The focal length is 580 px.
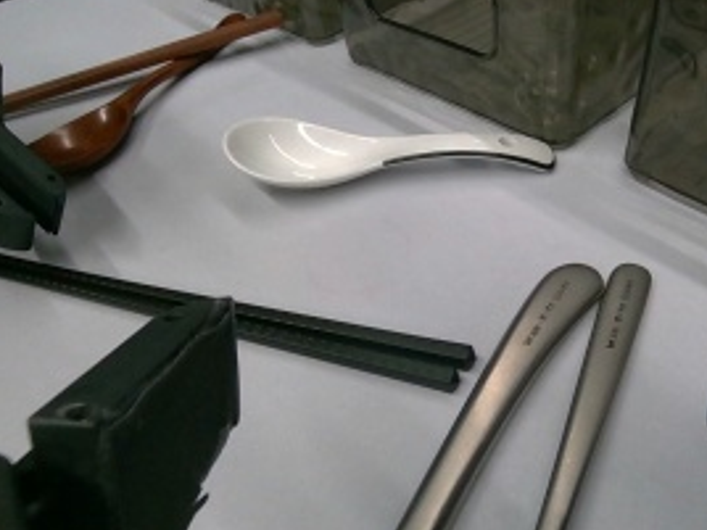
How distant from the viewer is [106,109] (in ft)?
1.006

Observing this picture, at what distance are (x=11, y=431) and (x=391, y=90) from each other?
0.703ft

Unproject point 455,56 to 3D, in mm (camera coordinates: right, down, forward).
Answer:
(45, -91, 248)

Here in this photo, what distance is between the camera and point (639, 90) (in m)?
0.190

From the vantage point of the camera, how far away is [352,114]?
11.14 inches

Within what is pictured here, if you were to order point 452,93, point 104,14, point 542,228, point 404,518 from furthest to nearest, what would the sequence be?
point 104,14 → point 452,93 → point 542,228 → point 404,518

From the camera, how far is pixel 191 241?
0.785ft

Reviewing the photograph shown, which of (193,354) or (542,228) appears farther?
(542,228)

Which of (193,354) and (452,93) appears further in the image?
(452,93)

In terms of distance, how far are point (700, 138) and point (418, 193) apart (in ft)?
0.338

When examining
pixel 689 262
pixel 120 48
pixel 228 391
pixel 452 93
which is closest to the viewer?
pixel 228 391

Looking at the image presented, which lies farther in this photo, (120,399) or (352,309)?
(352,309)

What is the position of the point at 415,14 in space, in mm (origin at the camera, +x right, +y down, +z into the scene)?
(28, -111, 256)

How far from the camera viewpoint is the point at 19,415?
7.63 inches

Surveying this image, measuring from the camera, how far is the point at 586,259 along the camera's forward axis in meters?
0.188

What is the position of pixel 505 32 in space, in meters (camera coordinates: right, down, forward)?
(0.059, -0.089, 0.217)

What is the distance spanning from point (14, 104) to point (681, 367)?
36.5cm

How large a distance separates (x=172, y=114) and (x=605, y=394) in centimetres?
26.2

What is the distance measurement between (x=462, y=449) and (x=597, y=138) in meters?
0.152

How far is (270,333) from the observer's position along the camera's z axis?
0.193m

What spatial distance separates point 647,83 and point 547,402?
0.373 ft

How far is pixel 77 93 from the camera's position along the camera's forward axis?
35.9 cm

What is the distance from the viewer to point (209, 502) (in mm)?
157
